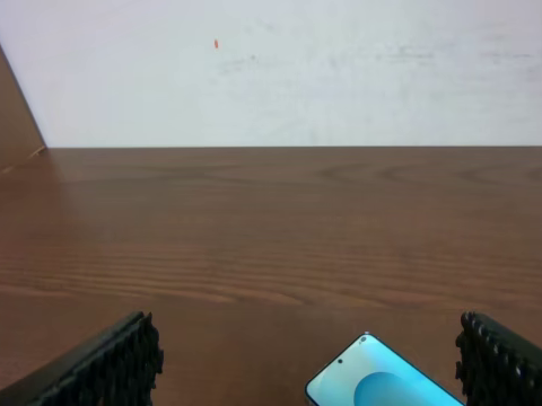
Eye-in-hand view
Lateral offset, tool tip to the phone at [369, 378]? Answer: right: 0.038 m
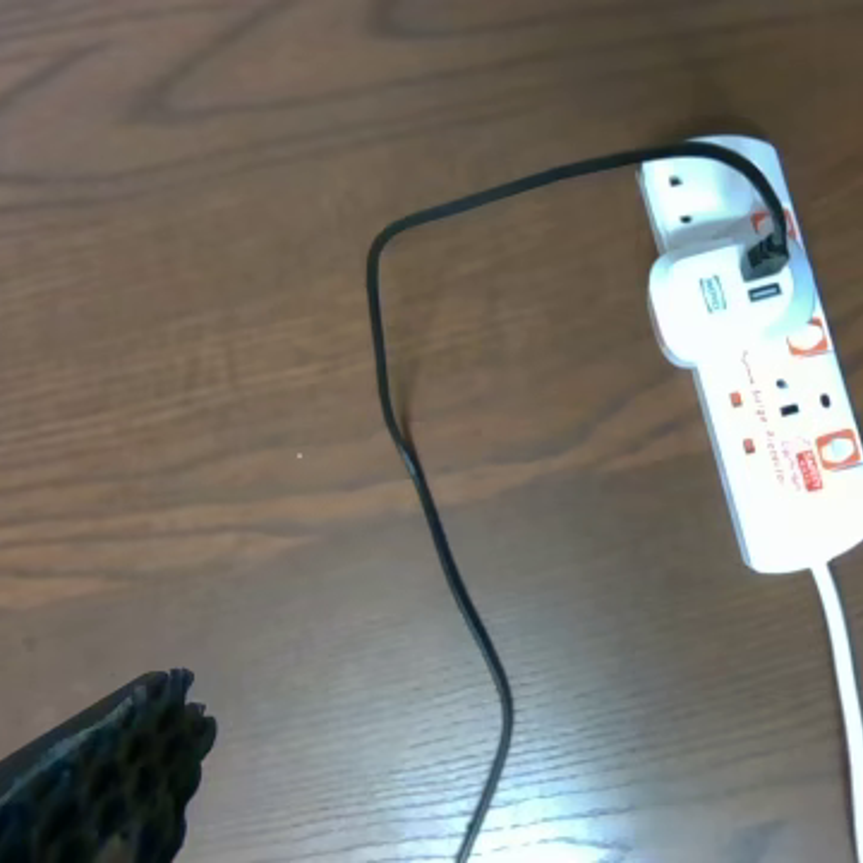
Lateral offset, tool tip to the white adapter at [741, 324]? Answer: right: 0.079 m
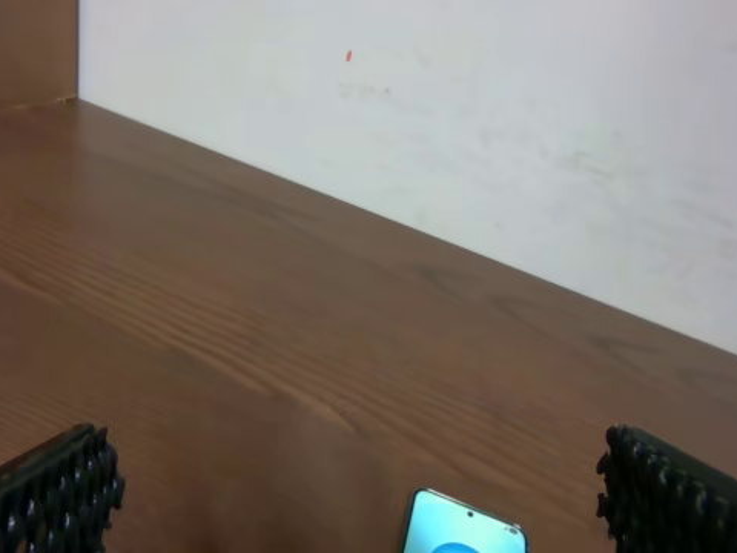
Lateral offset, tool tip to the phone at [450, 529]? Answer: right: 0.046 m
